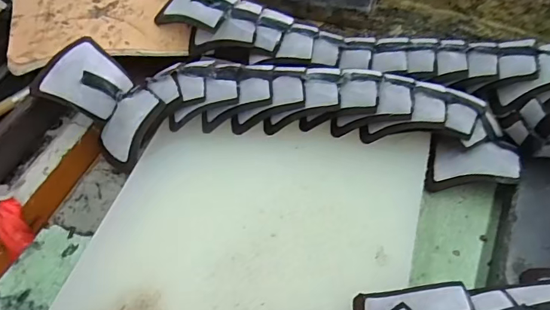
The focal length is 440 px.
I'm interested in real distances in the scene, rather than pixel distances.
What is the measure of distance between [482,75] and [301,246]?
0.26 metres

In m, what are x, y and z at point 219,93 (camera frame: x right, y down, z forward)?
(-0.051, -0.057, 0.405)

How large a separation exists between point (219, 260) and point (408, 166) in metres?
0.18

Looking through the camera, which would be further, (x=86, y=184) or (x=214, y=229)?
(x=86, y=184)

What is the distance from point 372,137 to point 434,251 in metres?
0.11

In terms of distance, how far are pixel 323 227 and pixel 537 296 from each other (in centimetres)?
15.3

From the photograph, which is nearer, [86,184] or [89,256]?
[89,256]

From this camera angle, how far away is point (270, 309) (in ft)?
1.05

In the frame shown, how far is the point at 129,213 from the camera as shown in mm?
367

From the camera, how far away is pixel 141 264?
1.122ft

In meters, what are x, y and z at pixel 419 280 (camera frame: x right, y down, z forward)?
(0.116, 0.101, 0.354)

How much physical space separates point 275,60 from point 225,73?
2.76 inches

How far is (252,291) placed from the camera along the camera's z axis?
1.084 ft

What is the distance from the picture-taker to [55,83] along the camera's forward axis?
41.5cm

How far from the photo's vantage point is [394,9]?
56.5cm

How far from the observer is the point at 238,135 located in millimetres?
415

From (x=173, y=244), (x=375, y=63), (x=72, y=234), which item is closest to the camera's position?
(x=173, y=244)

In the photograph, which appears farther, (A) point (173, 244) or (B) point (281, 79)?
(B) point (281, 79)

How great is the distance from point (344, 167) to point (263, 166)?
7.2 cm

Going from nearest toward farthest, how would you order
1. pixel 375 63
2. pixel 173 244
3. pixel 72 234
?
pixel 173 244
pixel 72 234
pixel 375 63

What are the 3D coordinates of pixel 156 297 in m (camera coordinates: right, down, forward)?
(-0.089, 0.106, 0.328)

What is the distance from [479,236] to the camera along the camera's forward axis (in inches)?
14.66

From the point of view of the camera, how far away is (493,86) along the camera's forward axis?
1.470 ft
